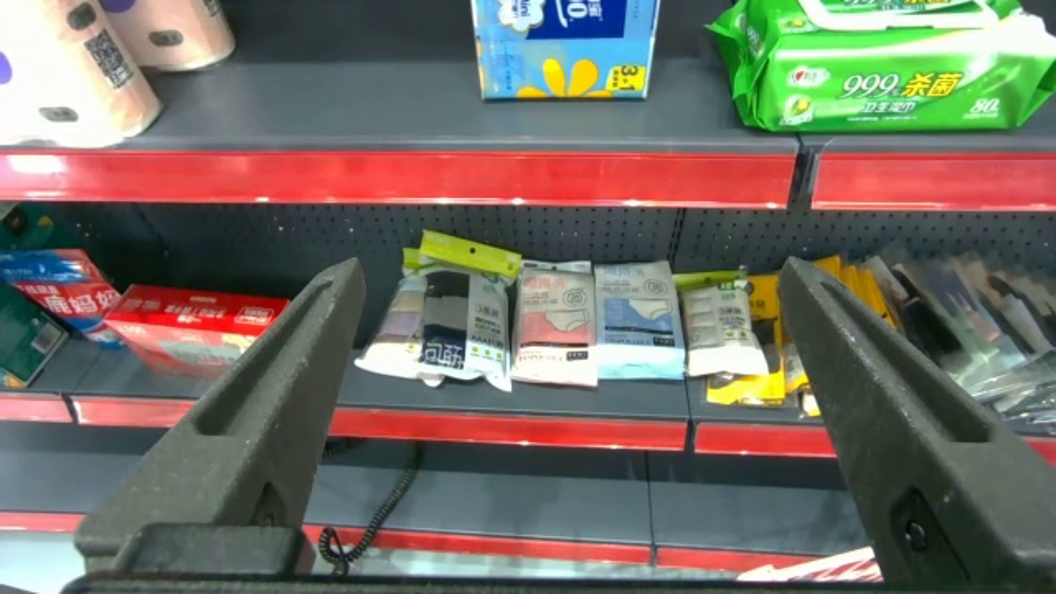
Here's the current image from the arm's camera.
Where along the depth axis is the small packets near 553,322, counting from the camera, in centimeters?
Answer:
78.1 cm, roughly.
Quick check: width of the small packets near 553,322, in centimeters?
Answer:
I'd put it at 11.1 cm.
